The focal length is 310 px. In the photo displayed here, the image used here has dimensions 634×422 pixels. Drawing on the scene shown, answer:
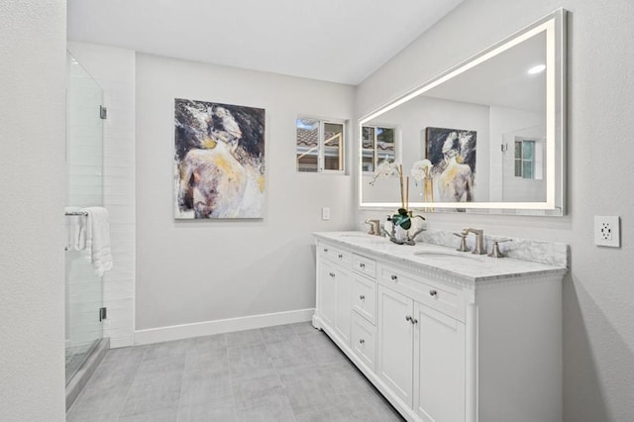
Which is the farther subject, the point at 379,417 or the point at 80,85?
the point at 80,85

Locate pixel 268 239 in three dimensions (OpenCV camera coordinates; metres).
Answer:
(-0.49, 0.29, 3.13)

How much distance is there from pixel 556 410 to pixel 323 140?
2821mm

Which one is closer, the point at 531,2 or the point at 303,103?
the point at 531,2

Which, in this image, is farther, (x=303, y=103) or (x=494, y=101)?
(x=303, y=103)

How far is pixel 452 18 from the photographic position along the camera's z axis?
83.1 inches

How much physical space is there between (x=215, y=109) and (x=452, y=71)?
2047 mm

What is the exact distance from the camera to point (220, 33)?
241 cm

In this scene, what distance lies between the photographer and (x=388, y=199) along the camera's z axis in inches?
113

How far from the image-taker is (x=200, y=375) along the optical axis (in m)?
2.19

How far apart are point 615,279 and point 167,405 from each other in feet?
7.86

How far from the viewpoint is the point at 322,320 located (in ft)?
9.63

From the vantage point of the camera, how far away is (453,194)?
84.4 inches

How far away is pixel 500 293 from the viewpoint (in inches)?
51.9

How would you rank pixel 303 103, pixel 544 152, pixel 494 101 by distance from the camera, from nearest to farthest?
pixel 544 152
pixel 494 101
pixel 303 103

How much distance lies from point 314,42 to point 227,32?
2.27ft

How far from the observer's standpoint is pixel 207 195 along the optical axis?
2.88 meters

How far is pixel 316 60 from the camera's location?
9.41 ft

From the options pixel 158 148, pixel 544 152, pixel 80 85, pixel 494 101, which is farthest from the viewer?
pixel 158 148

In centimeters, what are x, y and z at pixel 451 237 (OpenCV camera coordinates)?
(93, 18, 212)

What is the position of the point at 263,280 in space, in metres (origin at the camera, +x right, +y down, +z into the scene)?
(-0.54, 0.70, 3.11)

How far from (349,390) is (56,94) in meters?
2.13

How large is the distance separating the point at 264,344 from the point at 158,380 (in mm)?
851
